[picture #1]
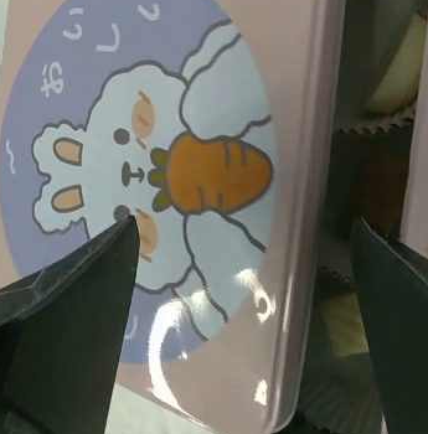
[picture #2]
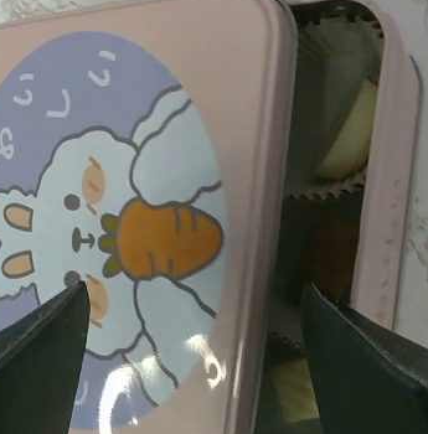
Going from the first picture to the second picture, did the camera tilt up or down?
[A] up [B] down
A
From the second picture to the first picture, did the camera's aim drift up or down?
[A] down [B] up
A
